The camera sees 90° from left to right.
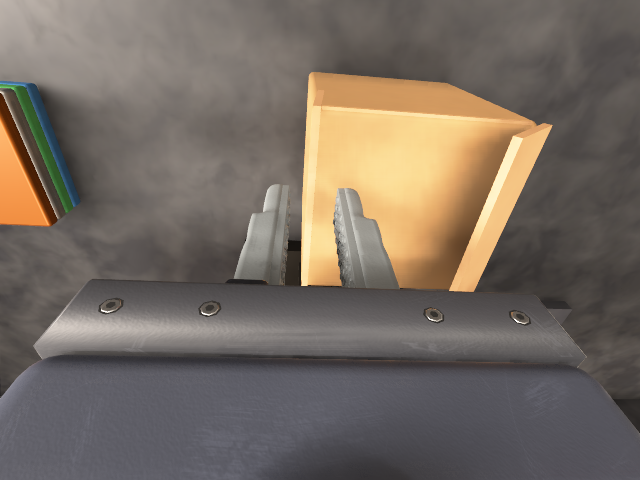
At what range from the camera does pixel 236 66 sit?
26.0cm

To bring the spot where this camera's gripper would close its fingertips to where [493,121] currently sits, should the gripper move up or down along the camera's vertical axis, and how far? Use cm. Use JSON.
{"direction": "up", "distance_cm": 4.3}

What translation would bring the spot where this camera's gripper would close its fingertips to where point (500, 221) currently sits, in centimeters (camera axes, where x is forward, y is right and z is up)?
(1.9, 10.6, -0.8)

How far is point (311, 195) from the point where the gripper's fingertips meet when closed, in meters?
0.023

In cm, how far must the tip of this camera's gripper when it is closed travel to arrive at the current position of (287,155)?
15.6

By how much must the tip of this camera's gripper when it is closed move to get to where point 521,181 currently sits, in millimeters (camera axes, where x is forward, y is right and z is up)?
(10, 112, 13)

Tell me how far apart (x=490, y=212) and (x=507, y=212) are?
0.122ft

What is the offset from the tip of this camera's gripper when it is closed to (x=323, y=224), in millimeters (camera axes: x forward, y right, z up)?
(33, 6, -9)

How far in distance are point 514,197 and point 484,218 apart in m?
0.035

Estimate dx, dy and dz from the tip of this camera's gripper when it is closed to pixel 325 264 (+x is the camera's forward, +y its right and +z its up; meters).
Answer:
(0.051, 0.007, -0.035)

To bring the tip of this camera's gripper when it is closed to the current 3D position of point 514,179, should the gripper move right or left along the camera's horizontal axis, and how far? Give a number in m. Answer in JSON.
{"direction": "right", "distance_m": 0.101}

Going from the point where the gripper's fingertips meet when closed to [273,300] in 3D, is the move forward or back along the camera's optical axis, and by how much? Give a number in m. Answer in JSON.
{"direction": "back", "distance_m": 0.089}

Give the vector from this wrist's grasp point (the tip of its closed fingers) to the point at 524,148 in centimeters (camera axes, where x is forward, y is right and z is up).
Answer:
(-1.7, 9.7, 2.3)

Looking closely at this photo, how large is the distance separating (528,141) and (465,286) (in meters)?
0.090

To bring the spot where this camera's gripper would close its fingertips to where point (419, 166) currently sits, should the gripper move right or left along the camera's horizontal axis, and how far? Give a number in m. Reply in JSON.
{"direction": "right", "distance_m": 0.059}

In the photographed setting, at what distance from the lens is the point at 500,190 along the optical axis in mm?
150

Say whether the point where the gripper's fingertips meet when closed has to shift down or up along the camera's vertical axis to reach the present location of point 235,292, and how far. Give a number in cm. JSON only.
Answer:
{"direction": "down", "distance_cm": 3.1}

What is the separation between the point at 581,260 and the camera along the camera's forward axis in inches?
15.44

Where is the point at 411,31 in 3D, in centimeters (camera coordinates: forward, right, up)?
(25.1, 7.2, 16.3)

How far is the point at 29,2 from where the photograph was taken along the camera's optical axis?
0.762 ft
